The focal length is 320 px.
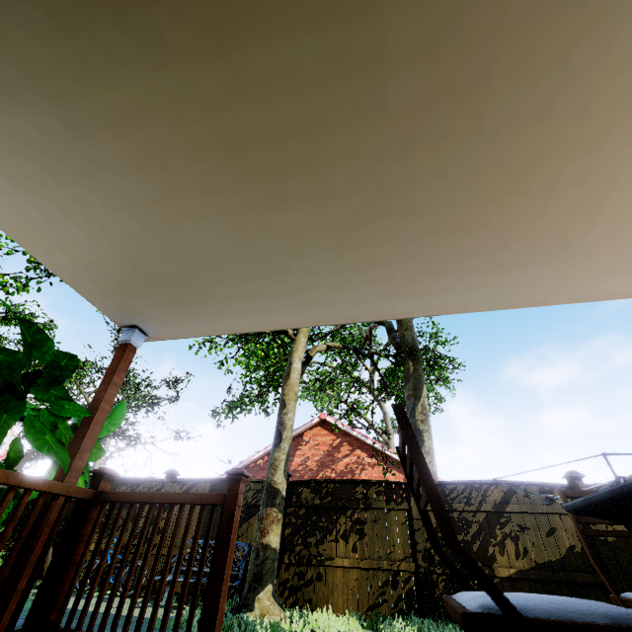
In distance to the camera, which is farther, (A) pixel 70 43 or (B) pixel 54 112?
(B) pixel 54 112

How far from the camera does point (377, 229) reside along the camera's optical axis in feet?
7.57

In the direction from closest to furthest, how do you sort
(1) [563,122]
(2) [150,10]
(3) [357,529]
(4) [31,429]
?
1. (2) [150,10]
2. (1) [563,122]
3. (4) [31,429]
4. (3) [357,529]

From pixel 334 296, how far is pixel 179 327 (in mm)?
1775

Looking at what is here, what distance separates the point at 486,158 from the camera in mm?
1869

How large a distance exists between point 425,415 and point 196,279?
10.1m

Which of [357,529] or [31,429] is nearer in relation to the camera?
[31,429]

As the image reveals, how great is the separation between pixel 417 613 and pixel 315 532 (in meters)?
2.27

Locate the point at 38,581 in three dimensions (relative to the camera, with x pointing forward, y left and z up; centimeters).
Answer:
(737, 648, -618)

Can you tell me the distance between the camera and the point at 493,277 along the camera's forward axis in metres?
2.64

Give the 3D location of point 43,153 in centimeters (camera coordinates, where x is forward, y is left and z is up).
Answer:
(197, 170, 101)

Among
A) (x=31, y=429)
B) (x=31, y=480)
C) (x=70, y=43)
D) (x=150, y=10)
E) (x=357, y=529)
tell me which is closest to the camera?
(x=150, y=10)

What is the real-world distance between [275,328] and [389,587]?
19.7ft

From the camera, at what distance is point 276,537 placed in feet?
18.3

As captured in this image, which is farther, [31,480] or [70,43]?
[31,480]

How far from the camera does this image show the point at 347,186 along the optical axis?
205 centimetres

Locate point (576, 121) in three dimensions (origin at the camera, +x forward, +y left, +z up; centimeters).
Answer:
(169, -140, 104)

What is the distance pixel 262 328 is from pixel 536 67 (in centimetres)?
282

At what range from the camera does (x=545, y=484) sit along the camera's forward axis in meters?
6.44

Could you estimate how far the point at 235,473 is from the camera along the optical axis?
2.23 metres

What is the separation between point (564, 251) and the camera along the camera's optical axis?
2385mm

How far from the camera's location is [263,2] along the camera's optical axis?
138cm

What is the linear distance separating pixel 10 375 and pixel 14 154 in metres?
1.47
